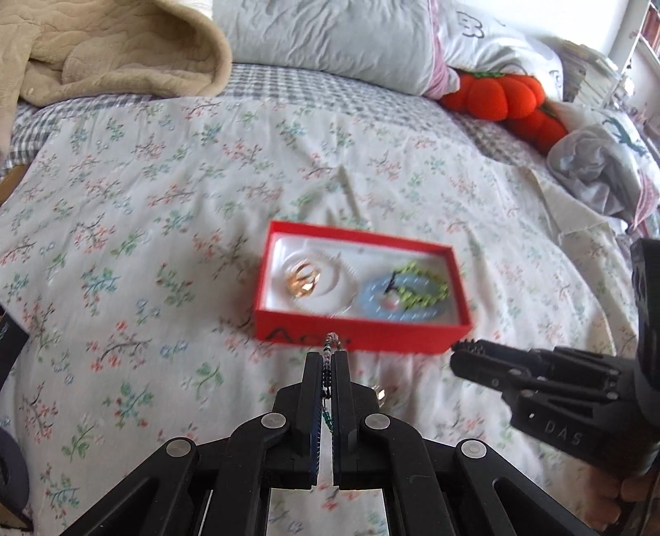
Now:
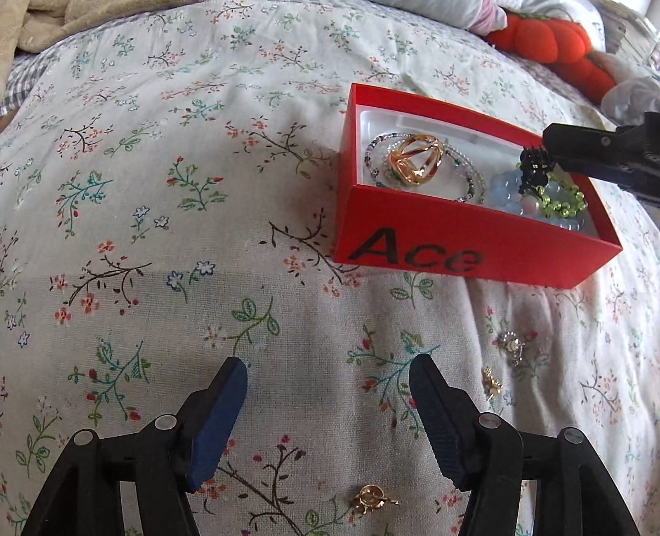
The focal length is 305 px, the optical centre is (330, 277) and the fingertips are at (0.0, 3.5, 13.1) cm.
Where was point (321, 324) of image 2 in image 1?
[246, 378]
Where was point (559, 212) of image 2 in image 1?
[419, 303]
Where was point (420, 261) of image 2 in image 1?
[309, 342]
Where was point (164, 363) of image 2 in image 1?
[160, 397]
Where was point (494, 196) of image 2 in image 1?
[362, 298]
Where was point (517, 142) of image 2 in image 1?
[398, 248]
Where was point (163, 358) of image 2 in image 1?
[160, 393]
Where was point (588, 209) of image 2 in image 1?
[453, 295]
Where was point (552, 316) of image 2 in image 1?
[413, 375]
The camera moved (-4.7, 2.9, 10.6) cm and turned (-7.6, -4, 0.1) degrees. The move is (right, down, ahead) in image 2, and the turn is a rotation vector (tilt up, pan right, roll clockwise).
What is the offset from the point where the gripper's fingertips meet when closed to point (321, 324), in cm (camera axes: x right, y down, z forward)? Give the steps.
In image 1: (246, 378)
Lens distortion: too large to triangulate
Depth ≈ 13.8 cm
Right of the camera = (x - centre x) × depth / focal length = (321 - 330) × 13.8 / 305 = -0.4 cm
Down from the camera = (y - centre y) × depth / focal length = (324 - 277) × 13.8 / 305 = 2.1 cm
Offset = (right, down, depth) - fingertips = (-0.4, 2.1, 13.8) - (0.0, 3.5, 13.1) = (-0.4, -1.4, 0.7) cm
If I closed now, would that point be between the fingertips? maybe
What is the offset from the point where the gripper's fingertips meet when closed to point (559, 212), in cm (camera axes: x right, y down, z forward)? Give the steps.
In image 1: (419, 303)
Lens distortion: too large to triangulate
Depth ≈ 14.7 cm
Right of the camera ≈ 14.2 cm
Down from the camera ≈ -4.0 cm
Offset = (right, down, depth) - fingertips = (14.2, -4.0, 14.7) - (0.0, 3.5, 13.1) = (14.2, -7.5, 1.6) cm
If I closed now, would that point be between the fingertips? no
